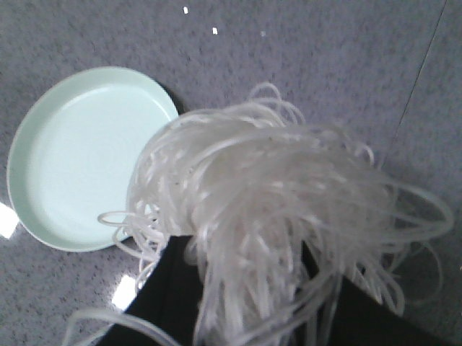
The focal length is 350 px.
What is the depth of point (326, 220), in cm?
12.4
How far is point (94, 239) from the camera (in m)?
0.332
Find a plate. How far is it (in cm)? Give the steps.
Pixel: (79, 140)
Edges: (38, 239), (124, 69)
Size in pixels = √((124 − 38)² + (239 − 69)²) = 191 px
Actual size ≈ 19.0 cm
Depth = focal length × actual size / size in pixels = 350 × 19.0 / 191 = 34.8 cm
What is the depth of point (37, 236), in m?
0.330
